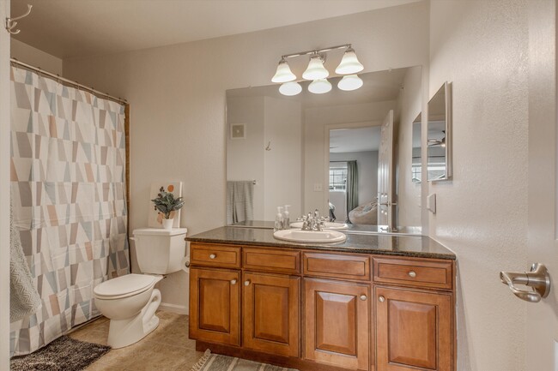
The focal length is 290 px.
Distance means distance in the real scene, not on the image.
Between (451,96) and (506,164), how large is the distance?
0.72 metres

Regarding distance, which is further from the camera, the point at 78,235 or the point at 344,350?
the point at 78,235

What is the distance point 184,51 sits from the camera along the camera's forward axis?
2.65 metres

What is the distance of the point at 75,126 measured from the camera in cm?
232

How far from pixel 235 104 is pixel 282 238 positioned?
1286 mm

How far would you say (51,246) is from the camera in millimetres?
2137

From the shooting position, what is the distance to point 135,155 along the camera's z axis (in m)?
2.80

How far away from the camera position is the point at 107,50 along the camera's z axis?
2.80 m

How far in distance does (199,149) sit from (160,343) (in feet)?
5.20

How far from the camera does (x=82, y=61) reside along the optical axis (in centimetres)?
296

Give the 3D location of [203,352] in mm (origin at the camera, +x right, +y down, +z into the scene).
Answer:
(-536, 1182, 2033)

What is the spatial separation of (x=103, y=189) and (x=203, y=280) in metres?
1.33

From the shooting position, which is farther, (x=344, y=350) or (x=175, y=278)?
(x=175, y=278)

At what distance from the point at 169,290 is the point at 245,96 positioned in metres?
1.92

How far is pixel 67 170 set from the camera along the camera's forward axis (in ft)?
7.38

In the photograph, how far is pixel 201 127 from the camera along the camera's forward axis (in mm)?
2598

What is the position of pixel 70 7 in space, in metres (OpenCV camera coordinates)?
(-1.55, -1.33, 2.14)

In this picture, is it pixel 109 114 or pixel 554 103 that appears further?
pixel 109 114

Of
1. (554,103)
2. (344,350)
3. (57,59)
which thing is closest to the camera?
(554,103)

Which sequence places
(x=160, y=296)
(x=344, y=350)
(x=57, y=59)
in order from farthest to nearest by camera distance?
1. (x=57, y=59)
2. (x=160, y=296)
3. (x=344, y=350)

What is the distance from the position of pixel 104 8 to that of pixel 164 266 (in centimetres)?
206

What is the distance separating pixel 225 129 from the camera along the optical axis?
252 cm

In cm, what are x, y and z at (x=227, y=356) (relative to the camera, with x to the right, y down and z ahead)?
(-35, 117, 197)
